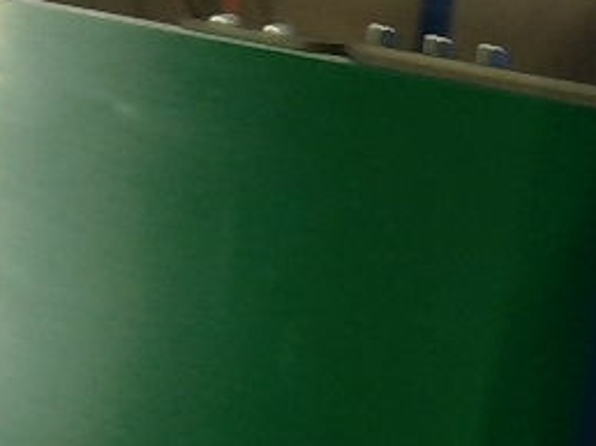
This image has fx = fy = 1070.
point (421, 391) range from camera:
28.3 centimeters
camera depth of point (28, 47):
29.2 centimeters
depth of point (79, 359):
30.2 centimeters
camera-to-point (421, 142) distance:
27.6 centimeters
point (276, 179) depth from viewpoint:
28.4 centimeters
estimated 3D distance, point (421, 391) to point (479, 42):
11.4 centimeters
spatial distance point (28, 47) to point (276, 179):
7.2 centimeters
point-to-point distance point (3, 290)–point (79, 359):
2.8 centimeters
